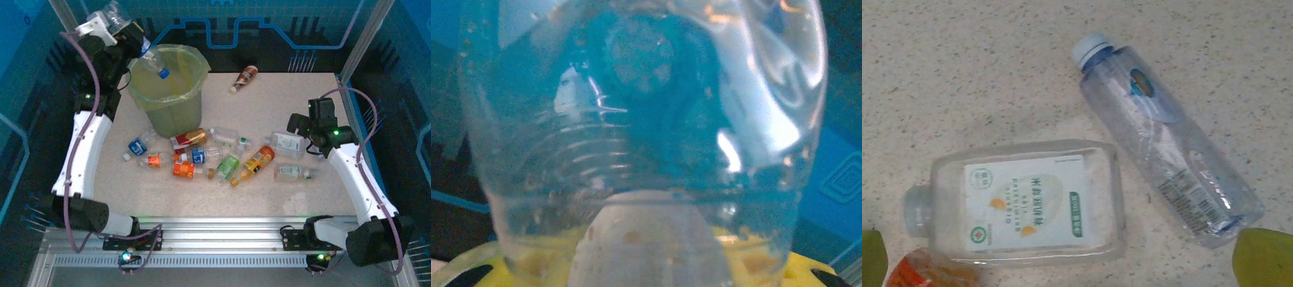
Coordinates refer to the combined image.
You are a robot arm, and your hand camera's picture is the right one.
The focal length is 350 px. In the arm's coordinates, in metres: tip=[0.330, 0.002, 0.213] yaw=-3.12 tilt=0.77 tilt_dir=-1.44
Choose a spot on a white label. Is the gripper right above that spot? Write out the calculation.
White label: at (1020, 202)
Spot straight below the gripper: (1081, 235)
Offset right in the image ≈ -0.043 m
Offset up in the image ≈ 0.023 m
Image right, in the arm's axes = (cos(yaw), sin(yaw)) = (cos(-3.12), sin(-3.12)) = (-1.000, -0.022)
Image up, in the arm's axes = (-sin(yaw), cos(yaw)) = (0.022, -1.000)
Move = offset right × image right + offset up × image up = -0.043 × (-1.000, -0.022) + 0.023 × (0.022, -1.000) = (0.044, -0.022) m
Goal = tip + move = (0.330, 0.002) + (0.044, -0.022) = (0.374, -0.020) m
Length of the move = √(0.044² + (-0.022)²) = 0.049 m
Lined up (within 0.02 m)? 0.049 ≥ 0.02, so no
